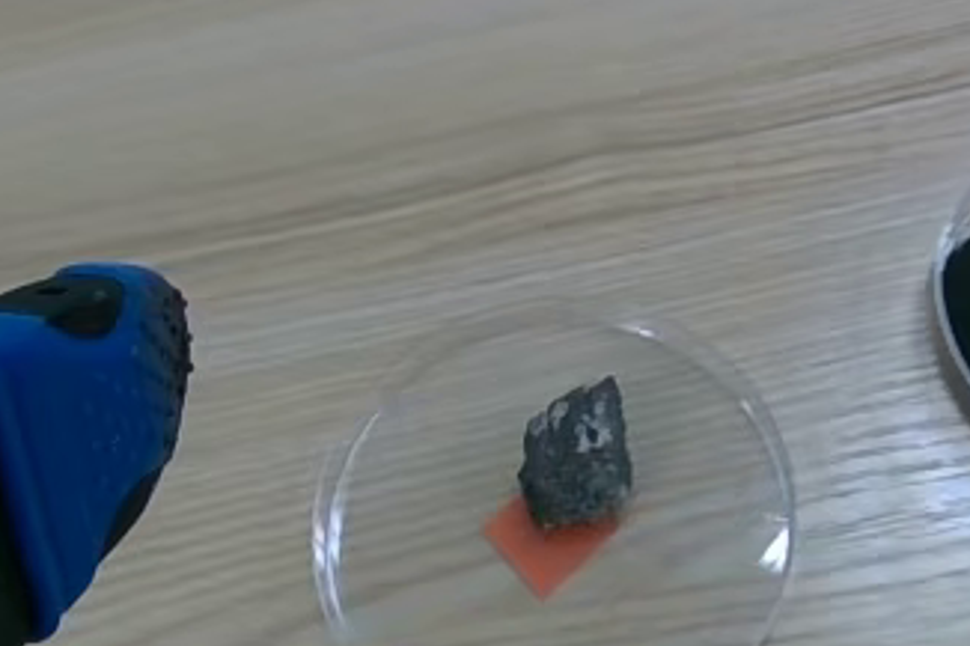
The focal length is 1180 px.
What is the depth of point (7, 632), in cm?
9.1
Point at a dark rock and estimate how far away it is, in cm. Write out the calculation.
Position in the image: (575, 477)
Opposite edges: (563, 398), (583, 521)
Apparent size = √((583 − 563)² + (521 − 398)²) = 125 px
True size ≈ 2.4 cm
Depth = focal length × true size ÷ apparent size = 1180 × 2.4 ÷ 125 = 22.7 cm
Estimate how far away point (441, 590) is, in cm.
22.3
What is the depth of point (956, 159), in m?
0.258
